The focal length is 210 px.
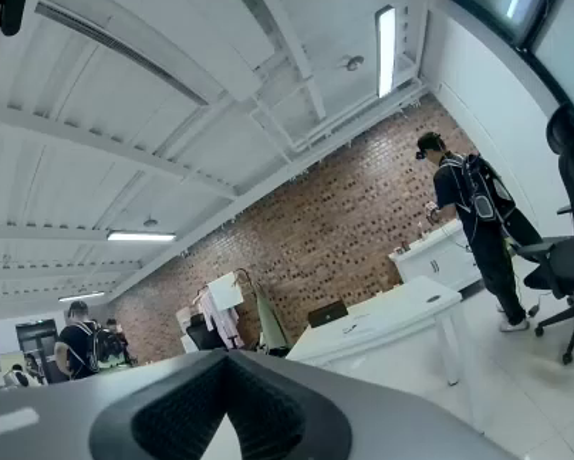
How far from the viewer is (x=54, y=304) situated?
3354mm

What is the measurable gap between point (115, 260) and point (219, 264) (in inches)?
100.42

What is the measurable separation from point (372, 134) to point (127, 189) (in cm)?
342.1

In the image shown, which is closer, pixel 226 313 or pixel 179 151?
pixel 179 151

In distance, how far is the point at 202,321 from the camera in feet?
9.547

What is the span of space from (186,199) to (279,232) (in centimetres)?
157.8

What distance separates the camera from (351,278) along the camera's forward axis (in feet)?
9.743

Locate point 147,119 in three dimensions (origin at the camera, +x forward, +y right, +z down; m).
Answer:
(1.604, -1.234, -1.069)

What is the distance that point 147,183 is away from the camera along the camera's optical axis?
2.341 m

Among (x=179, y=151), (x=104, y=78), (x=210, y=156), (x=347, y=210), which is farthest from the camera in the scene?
(x=347, y=210)

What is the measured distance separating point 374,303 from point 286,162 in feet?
8.791

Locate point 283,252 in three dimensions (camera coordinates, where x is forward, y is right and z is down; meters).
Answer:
(3.299, -0.048, 0.334)

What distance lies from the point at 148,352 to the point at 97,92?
5646 mm

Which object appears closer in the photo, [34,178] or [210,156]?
[34,178]

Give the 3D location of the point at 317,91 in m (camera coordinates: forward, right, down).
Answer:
(2.236, 0.397, -1.518)

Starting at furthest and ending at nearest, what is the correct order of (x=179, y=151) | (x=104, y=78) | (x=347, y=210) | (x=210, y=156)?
(x=347, y=210) → (x=210, y=156) → (x=179, y=151) → (x=104, y=78)

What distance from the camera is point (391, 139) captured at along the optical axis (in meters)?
2.926

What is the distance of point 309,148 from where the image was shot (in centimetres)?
323.1

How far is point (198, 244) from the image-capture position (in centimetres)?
380.9

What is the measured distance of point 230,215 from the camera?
3.603 meters

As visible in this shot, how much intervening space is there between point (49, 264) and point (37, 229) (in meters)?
1.461

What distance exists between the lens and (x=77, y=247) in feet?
8.277

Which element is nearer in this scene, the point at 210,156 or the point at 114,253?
the point at 210,156
